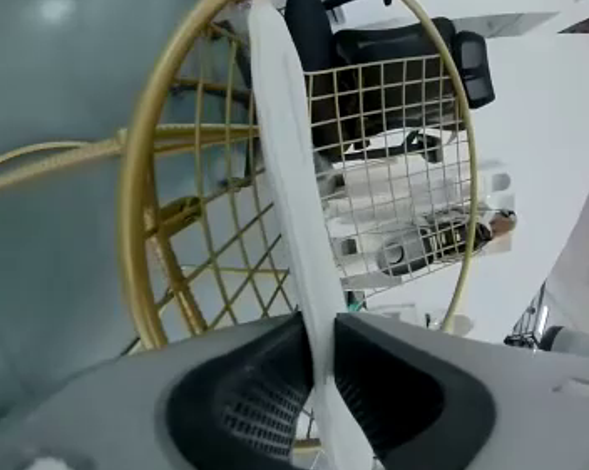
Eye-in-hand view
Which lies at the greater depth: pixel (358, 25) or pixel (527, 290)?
Pixel (527, 290).

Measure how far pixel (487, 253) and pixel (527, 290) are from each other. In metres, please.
0.98 meters.

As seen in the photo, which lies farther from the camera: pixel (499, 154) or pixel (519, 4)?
Pixel (499, 154).

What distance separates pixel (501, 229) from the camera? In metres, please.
1.41 meters.

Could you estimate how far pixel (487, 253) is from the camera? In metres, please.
2.34 meters.

